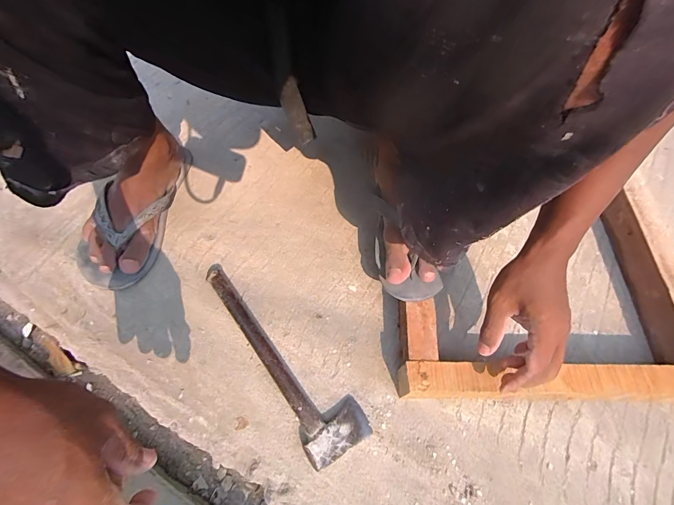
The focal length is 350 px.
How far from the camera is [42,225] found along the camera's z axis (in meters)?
0.503

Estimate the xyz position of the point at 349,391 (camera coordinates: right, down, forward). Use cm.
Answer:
(1.6, 17.2, 42.9)

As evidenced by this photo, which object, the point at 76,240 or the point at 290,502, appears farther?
the point at 76,240

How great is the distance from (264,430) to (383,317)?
203mm

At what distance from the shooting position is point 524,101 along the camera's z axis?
146mm

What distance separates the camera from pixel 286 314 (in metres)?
0.472

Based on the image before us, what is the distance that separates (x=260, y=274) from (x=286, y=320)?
79mm

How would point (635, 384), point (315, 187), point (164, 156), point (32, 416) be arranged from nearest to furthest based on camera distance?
point (32, 416), point (635, 384), point (164, 156), point (315, 187)

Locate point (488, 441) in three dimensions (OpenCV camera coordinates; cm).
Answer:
(18.0, 22.5, 41.3)

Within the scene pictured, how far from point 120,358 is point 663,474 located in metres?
0.661

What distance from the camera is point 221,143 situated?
60.7cm

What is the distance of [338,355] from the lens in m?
0.450

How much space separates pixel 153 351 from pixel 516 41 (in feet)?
1.559

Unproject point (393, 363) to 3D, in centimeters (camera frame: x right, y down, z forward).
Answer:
(7.2, 14.3, 44.6)

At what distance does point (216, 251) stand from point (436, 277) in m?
0.309

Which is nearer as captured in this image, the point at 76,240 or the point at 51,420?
the point at 51,420

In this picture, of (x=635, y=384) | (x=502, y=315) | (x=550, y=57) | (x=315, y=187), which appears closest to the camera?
(x=550, y=57)

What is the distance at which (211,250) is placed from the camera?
50.6cm

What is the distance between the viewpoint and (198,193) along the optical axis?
553mm

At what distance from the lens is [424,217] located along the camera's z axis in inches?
12.01

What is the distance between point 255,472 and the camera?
387 millimetres

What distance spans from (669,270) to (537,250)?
0.282m
